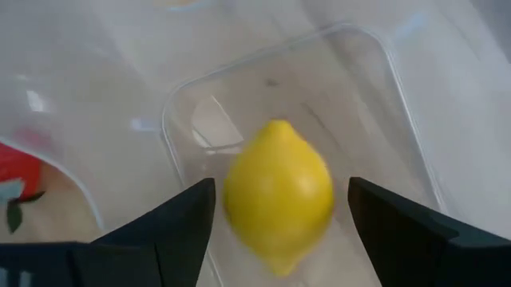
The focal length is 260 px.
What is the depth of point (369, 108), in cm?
13.0
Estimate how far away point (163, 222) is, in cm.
6.8
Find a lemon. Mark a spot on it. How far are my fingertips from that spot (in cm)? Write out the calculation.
Where the fingertips would meet: pixel (284, 189), depth ≈ 10.9 cm
Lemon: pixel (279, 194), depth ≈ 10.0 cm
Ahead = object depth − fingertip depth = 10.0 − 10.9 = -0.9 cm
Right of the fingertips ≈ -0.3 cm
Down from the fingertips ≈ 0.0 cm
Straight-line distance = √(ahead² + right² + down²) = √((-0.9)² + (-0.3)² + 0.0²) = 0.9 cm
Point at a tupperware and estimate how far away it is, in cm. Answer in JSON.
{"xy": [359, 104], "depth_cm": 13.0}
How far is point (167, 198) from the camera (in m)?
0.13
